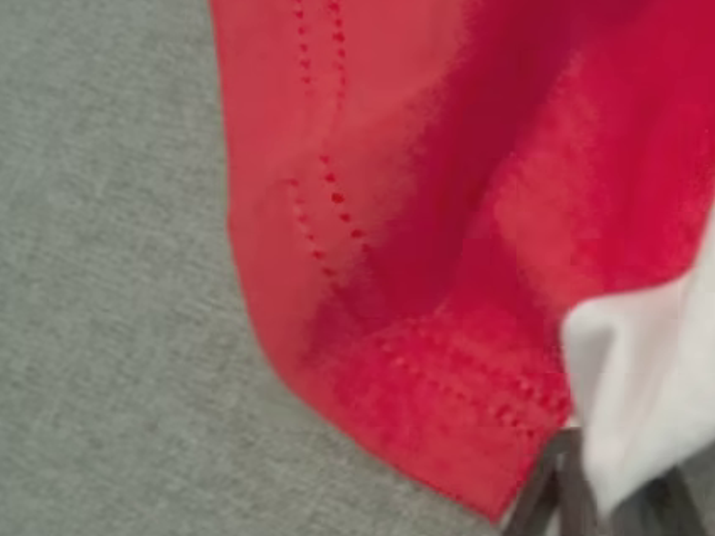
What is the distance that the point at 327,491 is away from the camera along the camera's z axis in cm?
10.8

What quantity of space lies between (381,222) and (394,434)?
2.6 cm

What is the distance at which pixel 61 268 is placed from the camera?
0.496 ft

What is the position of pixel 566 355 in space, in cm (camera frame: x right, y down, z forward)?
(2.2, 0.9, 8.5)

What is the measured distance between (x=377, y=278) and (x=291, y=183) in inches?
0.60

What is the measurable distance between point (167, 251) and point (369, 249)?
1.88 inches

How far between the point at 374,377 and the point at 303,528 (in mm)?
22

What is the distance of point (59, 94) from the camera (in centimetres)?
17.2

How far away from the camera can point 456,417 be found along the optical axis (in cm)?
10.0

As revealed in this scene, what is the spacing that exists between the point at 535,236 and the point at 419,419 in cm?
2.6

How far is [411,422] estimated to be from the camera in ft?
0.337

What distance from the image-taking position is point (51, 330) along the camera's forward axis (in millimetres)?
147

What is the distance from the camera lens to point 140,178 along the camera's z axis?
0.492ft

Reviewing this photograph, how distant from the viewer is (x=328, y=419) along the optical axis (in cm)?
10.8

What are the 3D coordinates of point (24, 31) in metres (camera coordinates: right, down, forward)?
(-0.062, -0.045, 0.187)

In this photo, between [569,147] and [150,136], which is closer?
[569,147]

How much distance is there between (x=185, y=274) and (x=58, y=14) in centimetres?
7.5

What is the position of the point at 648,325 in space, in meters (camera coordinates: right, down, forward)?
(0.029, 0.005, 0.080)

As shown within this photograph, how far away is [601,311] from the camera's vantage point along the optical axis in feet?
0.274
